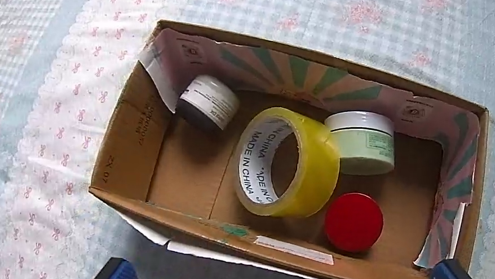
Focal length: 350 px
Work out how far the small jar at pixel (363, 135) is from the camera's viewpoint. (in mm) 292
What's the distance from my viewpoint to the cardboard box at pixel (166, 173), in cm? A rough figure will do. 36
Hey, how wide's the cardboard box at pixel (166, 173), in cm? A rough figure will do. 18
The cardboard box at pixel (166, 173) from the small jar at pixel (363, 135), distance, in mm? 208
